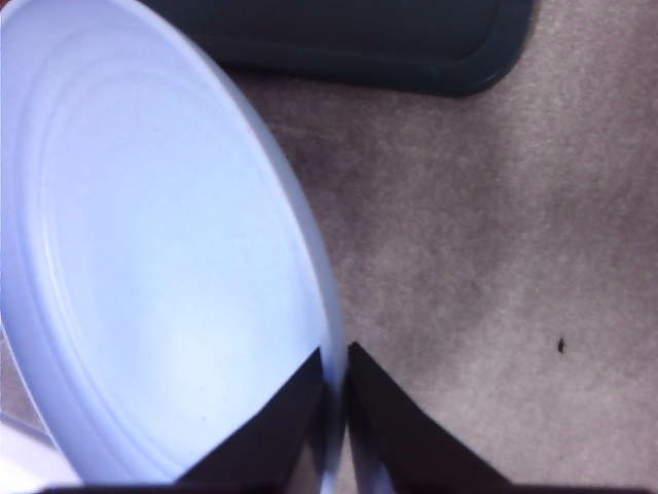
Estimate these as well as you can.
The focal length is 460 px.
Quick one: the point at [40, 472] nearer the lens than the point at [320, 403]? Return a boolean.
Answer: False
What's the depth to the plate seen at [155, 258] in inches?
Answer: I'd say 6.8 in.
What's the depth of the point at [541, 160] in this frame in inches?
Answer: It's about 7.0 in away.
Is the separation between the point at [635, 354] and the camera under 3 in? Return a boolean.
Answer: False
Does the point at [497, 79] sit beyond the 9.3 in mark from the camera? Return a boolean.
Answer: False
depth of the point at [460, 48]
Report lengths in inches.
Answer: It's 7.1 in away.
